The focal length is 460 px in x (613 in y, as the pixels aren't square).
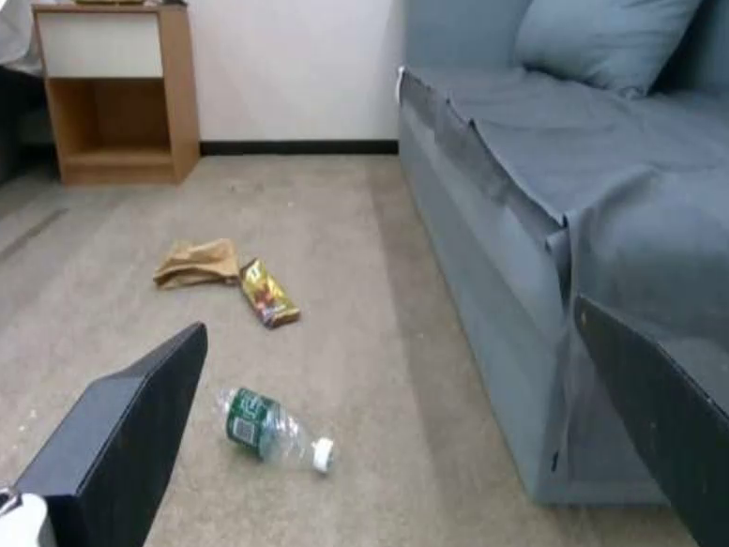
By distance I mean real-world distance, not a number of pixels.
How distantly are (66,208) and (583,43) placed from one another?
5.033 ft

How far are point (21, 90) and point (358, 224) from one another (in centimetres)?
116.3

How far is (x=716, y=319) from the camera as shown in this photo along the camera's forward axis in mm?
443

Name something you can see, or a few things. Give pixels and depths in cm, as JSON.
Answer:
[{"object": "bottle", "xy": [272, 428], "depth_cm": 63.5}]

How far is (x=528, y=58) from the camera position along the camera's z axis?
1507mm

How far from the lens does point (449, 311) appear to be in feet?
3.201

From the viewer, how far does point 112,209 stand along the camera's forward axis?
140.6cm

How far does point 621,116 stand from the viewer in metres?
0.862

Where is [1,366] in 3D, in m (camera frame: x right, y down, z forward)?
(-0.642, 0.123, 0.800)

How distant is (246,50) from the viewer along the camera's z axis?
1801 millimetres

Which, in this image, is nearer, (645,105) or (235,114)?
(645,105)

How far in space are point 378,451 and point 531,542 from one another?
0.217 meters

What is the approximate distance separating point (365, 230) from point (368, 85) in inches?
29.30

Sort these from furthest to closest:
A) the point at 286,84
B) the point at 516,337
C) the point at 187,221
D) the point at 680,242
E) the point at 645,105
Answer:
1. the point at 286,84
2. the point at 187,221
3. the point at 645,105
4. the point at 516,337
5. the point at 680,242

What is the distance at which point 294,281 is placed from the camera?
1075 millimetres

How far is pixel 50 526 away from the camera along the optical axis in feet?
0.214

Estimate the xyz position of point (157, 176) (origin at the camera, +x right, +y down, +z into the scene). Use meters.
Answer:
(-0.729, -0.255, 1.609)
